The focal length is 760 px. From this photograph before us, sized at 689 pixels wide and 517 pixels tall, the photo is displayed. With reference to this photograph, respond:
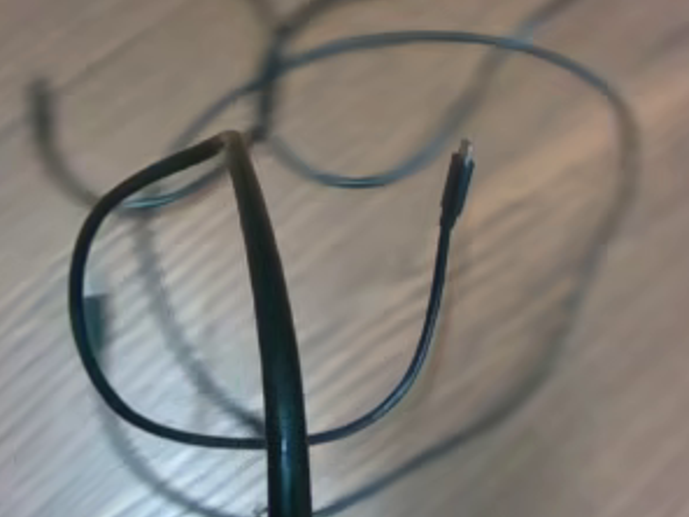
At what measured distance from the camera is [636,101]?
17.57 inches

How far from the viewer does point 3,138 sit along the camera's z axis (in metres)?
0.418

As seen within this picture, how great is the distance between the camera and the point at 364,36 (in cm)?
44.9

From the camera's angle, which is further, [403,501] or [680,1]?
[680,1]

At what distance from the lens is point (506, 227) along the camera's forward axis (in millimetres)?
420

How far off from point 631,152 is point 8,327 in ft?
1.167

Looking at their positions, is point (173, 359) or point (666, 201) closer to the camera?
point (173, 359)

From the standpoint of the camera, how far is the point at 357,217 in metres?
0.416

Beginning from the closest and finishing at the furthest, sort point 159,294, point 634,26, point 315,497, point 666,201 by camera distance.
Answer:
point 315,497, point 159,294, point 666,201, point 634,26

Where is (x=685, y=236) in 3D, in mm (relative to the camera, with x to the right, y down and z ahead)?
(186, -12, 425)

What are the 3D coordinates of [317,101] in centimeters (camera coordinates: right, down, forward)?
(-1.6, -8.9, 43.5)

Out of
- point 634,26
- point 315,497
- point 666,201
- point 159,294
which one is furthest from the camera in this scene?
point 634,26

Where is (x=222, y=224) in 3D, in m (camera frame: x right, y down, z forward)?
(-0.067, -0.018, 0.411)

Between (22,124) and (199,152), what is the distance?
0.104 m

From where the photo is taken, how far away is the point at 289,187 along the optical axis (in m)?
0.419

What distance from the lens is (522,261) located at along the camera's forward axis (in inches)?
16.34

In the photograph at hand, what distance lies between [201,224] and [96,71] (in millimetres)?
113

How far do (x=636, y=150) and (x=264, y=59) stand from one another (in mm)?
218

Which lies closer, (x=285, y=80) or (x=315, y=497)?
(x=315, y=497)

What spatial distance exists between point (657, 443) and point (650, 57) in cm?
22.2

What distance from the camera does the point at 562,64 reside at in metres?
0.450

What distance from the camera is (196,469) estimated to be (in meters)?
0.374

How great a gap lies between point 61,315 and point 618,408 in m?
0.295
